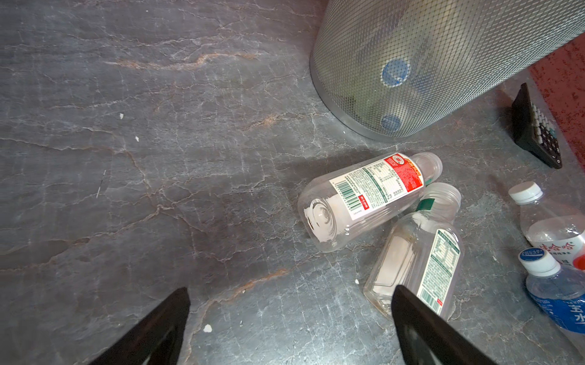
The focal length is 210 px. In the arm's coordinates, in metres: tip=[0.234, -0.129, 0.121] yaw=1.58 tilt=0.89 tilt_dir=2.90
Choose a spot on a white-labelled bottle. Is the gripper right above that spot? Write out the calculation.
White-labelled bottle: at (348, 200)
Going straight down, the gripper lands at: (253, 285)
Error right in the picture ≈ 0.065 m
Error up in the picture ≈ 0.062 m
Picture right, in the arm's axes = (cos(yaw), sin(yaw)) = (cos(1.58), sin(1.58)) = (-0.009, 1.000)
Picture up, in the arm's axes = (-sin(yaw), cos(yaw)) = (-1.000, -0.009)
Move = error right × picture right + error up × picture up = 0.065 × (-0.009, 1.000) + 0.062 × (-1.000, -0.009) = (-0.063, 0.064) m
New position = tip + move = (0.234, -0.129) + (-0.063, 0.064) = (0.171, -0.065) m
Length of the move = √((-0.063)² + 0.064²) = 0.090 m
Lined up (within 0.02 m)? 0.090 ≥ 0.02, so no
